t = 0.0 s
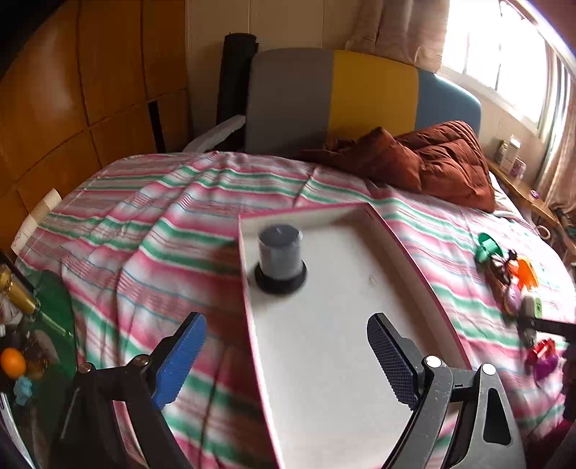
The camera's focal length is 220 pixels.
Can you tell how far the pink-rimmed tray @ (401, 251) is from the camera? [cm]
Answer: 24.3
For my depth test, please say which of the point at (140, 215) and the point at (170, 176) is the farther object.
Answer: point at (170, 176)
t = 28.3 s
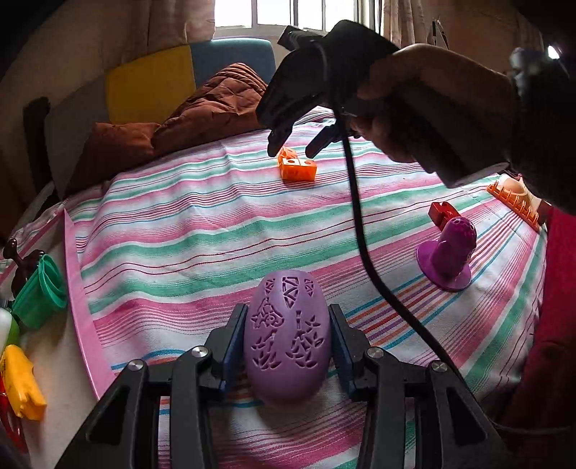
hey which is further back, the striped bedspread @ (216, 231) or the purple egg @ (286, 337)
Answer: striped bedspread
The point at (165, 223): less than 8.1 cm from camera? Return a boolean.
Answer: false
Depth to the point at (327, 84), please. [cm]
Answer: 12.5
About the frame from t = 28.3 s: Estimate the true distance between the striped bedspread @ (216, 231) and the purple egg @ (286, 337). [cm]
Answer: 12.2
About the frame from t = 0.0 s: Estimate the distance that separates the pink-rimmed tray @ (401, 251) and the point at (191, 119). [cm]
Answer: 143.2
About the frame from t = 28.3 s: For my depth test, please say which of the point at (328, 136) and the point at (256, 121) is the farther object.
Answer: point at (256, 121)
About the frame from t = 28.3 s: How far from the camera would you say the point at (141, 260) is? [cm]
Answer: 14.9
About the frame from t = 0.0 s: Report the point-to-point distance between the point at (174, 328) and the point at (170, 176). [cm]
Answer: 34.0
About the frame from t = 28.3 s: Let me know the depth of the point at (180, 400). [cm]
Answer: 4.9
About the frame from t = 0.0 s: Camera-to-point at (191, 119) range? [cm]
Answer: 113.4
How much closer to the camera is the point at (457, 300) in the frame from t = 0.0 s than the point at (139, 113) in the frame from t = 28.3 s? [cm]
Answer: 37.9
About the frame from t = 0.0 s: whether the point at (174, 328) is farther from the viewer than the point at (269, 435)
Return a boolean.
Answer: true
